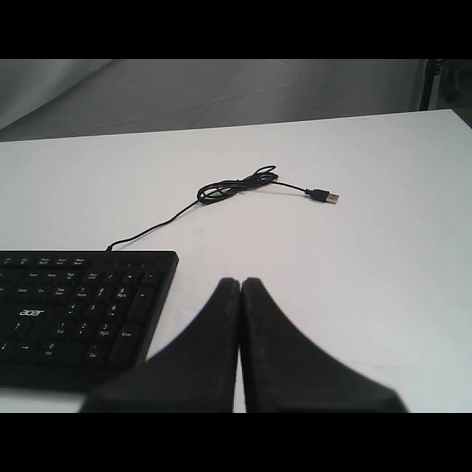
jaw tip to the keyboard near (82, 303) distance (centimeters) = 25.0
